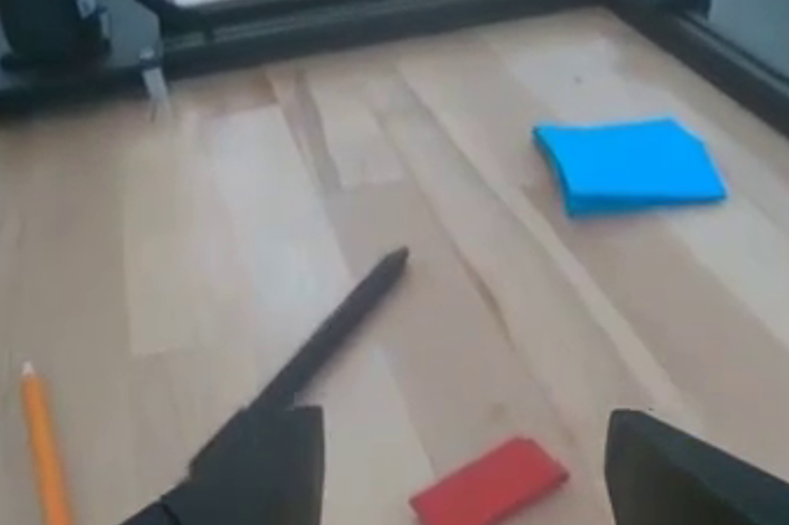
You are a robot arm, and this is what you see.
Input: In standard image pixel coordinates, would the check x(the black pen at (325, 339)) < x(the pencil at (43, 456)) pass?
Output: no
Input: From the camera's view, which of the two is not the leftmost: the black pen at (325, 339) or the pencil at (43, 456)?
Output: the black pen
